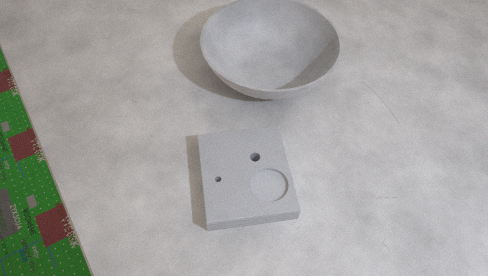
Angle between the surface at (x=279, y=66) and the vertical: 90°
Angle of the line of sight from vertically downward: 35°
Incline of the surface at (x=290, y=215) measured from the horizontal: 90°
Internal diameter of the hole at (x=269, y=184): 3.4 cm
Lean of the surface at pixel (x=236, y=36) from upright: 44°
